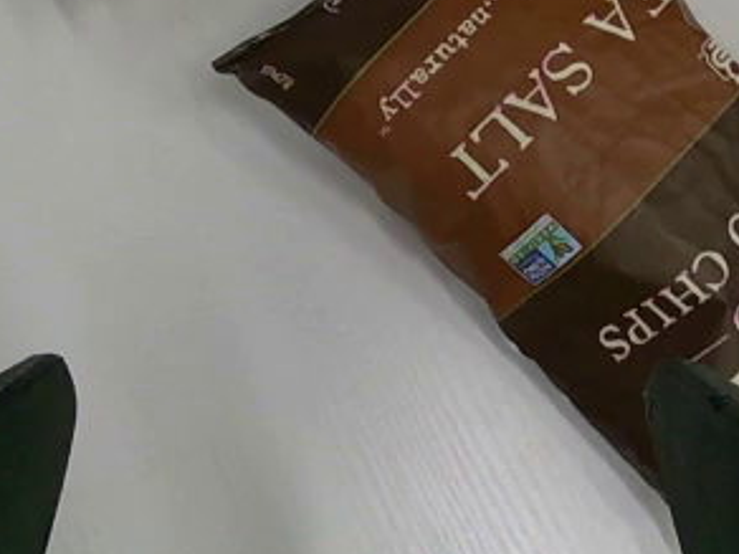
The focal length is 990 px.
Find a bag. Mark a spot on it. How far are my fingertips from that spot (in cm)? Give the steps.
Where the fingertips would meet: pixel (368, 380), depth ≈ 14.9 cm
Bag: pixel (509, 67), depth ≈ 34.5 cm
Forward = object depth - fingertip depth = 34.5 - 14.9 = 19.6 cm
Right of the fingertips ≈ 4.7 cm
Down from the fingertips ≈ -8.4 cm
Distance = √(forward² + right² + down²) = √(19.6² + 4.7² + (-8.4)²) = 21.8 cm
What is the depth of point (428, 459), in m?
0.38
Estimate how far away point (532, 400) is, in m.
0.39
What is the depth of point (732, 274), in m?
0.34
